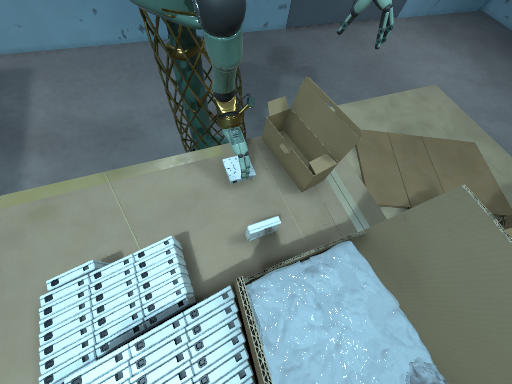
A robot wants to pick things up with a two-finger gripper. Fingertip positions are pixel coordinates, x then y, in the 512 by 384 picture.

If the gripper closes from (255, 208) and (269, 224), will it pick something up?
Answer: No

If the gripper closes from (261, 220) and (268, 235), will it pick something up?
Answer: Yes

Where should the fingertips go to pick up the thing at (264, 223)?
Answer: [[257, 219], [269, 237]]

